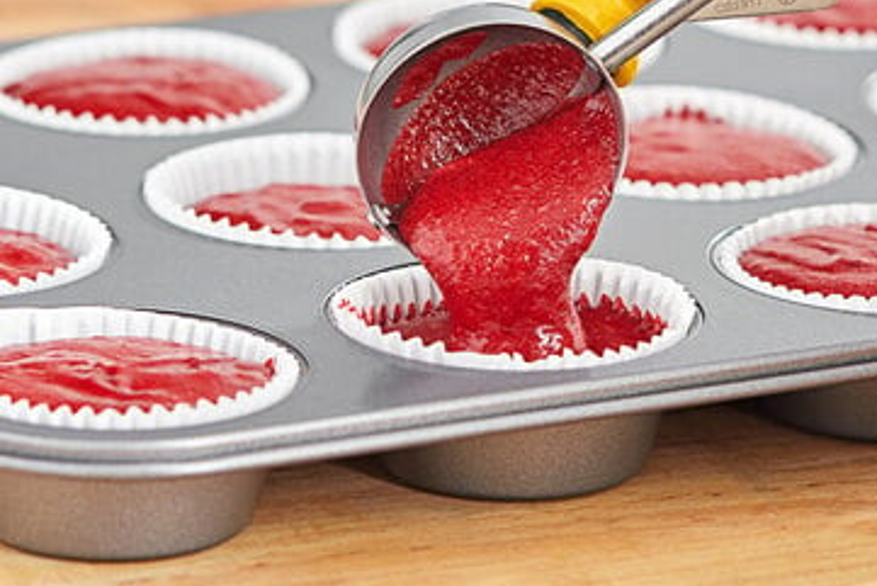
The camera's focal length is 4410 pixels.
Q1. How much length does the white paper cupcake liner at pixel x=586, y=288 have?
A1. 68 millimetres

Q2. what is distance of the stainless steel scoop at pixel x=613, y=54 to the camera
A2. 832 millimetres

